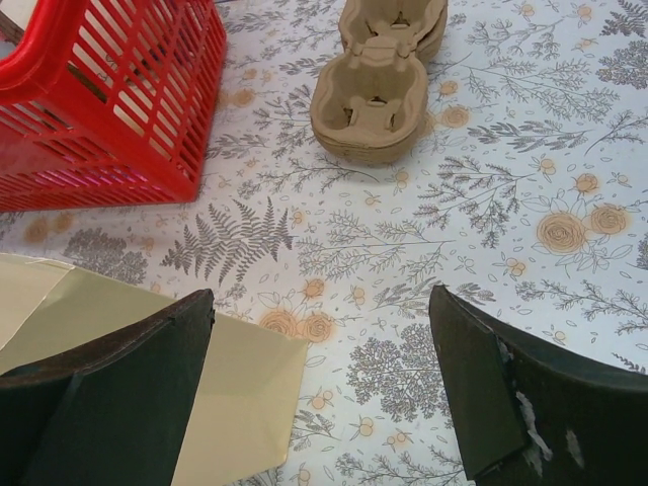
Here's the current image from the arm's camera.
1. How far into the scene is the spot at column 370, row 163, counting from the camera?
0.429 metres.
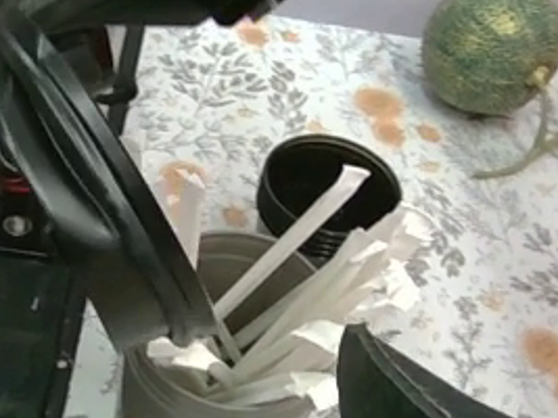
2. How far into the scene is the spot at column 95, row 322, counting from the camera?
0.556 metres.
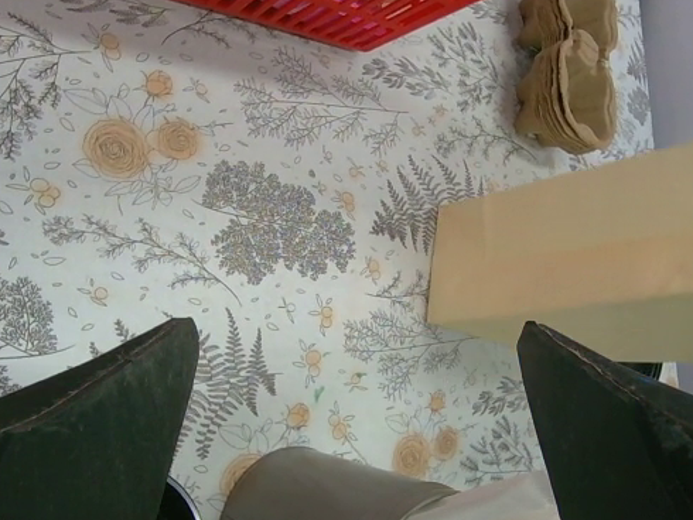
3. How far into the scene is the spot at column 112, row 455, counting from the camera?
0.101 metres.
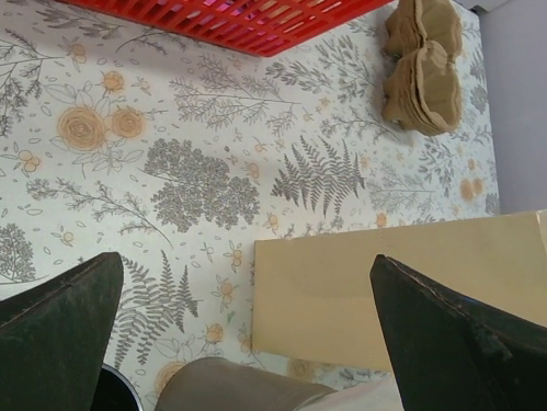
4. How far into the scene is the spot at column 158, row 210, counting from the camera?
0.390 metres.
